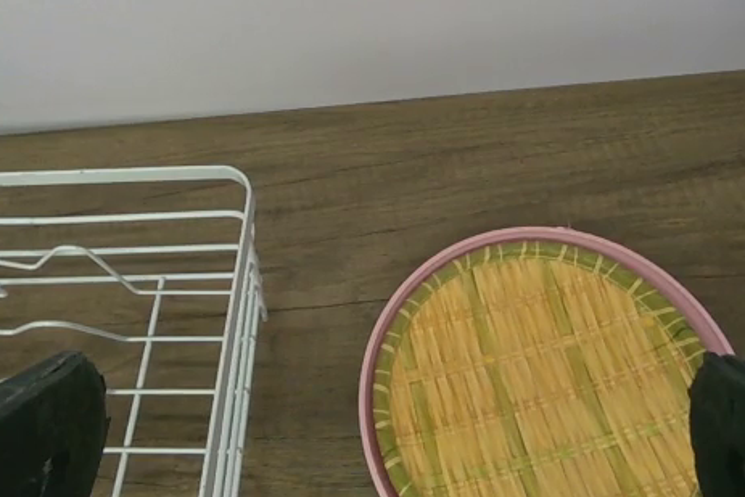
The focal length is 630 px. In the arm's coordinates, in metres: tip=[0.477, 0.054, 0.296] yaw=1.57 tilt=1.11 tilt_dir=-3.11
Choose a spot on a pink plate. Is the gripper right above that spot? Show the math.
Pink plate: pixel (377, 362)
Spot straight below the gripper: below the image
Offset right in the image: about -0.024 m
Offset up in the image: about 0.095 m
Image right, in the arm's axes = (cos(yaw), sin(yaw)) = (cos(1.57), sin(1.57)) = (0.001, 1.000)
Image up, in the arm's axes = (-sin(yaw), cos(yaw)) = (-1.000, 0.001)
Move = offset right * image right + offset up * image up = -0.024 * (0.001, 1.000) + 0.095 * (-1.000, 0.001) = (-0.095, -0.024) m
New position = tip + move = (0.477, 0.054) + (-0.095, -0.024) = (0.382, 0.030) m
Distance to move = sqrt((-0.095)^2 + (-0.024)^2) = 0.098 m
Lined up (within 0.02 m)? 0.098 >= 0.02, so no
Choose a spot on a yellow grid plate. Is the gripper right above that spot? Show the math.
Yellow grid plate: pixel (543, 399)
Spot straight below the gripper: below the image
Offset right in the image: about 0.065 m
Offset up in the image: about 0.079 m
Image right, in the arm's axes = (cos(yaw), sin(yaw)) = (cos(1.57), sin(1.57)) = (0.001, 1.000)
Image up, in the arm's axes = (-sin(yaw), cos(yaw)) = (-1.000, 0.001)
Move = offset right * image right + offset up * image up = 0.065 * (0.001, 1.000) + 0.079 * (-1.000, 0.001) = (-0.079, 0.065) m
New position = tip + move = (0.477, 0.054) + (-0.079, 0.065) = (0.398, 0.119) m
Distance to move = sqrt((-0.079)^2 + 0.065^2) = 0.102 m
Lined up (within 0.02 m)? 0.102 >= 0.02, so no
